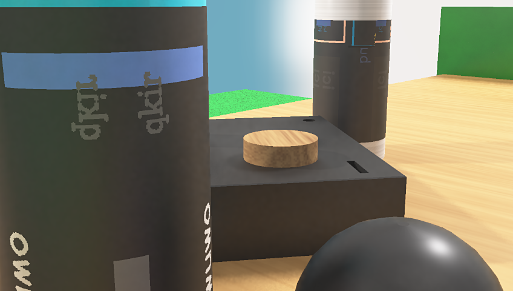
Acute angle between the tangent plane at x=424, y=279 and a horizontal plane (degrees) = 36
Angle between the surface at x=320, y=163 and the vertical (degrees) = 90
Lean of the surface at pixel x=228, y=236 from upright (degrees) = 0
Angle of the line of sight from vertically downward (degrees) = 76
